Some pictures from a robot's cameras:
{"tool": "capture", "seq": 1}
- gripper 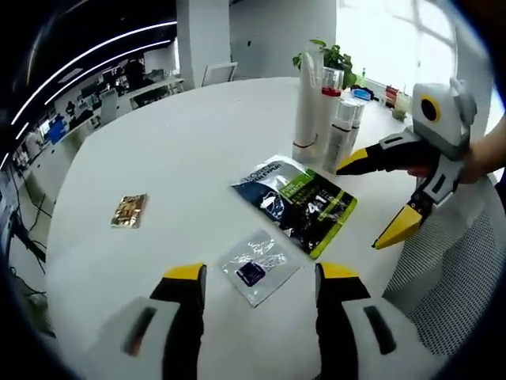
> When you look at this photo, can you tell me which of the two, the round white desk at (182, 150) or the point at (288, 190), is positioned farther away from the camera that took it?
the round white desk at (182, 150)
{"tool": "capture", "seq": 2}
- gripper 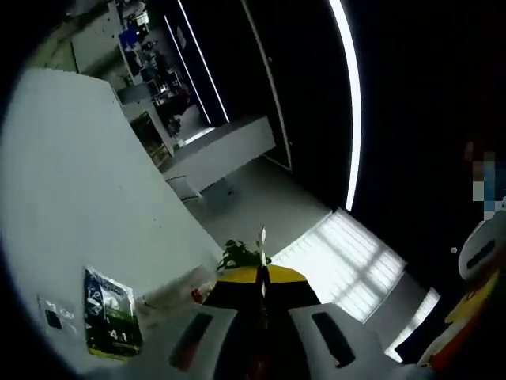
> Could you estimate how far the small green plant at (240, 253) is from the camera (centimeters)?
about 99.8 cm
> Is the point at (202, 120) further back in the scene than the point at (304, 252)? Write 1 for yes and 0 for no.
1
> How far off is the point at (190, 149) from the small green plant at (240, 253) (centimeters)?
about 242.4 cm
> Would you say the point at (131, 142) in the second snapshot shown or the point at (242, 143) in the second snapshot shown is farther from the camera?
the point at (242, 143) in the second snapshot shown
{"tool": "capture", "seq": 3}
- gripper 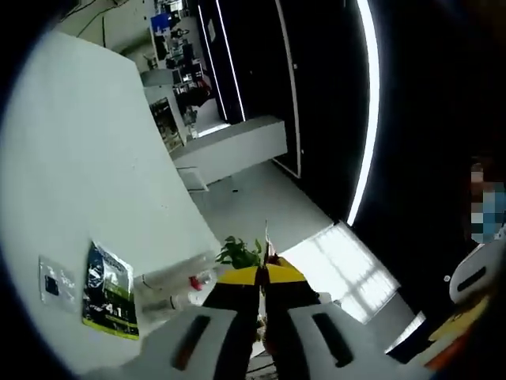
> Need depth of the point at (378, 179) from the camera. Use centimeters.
about 177.4 cm
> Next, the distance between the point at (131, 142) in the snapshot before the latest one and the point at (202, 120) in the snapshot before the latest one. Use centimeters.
about 519.6 cm
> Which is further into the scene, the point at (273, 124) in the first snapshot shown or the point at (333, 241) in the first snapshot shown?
the point at (273, 124) in the first snapshot shown
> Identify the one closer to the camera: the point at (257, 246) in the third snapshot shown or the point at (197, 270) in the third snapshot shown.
the point at (197, 270) in the third snapshot shown
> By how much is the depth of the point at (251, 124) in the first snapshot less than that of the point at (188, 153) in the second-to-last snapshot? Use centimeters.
236.3 cm
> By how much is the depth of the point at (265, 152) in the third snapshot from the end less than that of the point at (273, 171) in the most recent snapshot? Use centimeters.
375.7 cm
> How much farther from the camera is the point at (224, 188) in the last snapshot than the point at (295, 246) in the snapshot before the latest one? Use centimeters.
125.0 cm
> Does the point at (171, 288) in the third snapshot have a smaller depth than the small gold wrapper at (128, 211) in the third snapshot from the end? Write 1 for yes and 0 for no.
0
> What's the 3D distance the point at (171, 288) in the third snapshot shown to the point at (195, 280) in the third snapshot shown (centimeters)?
about 6.0 cm
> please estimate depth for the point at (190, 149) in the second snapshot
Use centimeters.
about 283.5 cm
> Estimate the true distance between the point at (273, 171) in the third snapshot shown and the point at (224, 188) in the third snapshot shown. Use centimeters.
about 123.5 cm
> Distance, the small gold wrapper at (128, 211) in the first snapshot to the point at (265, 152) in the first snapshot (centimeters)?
about 26.6 cm
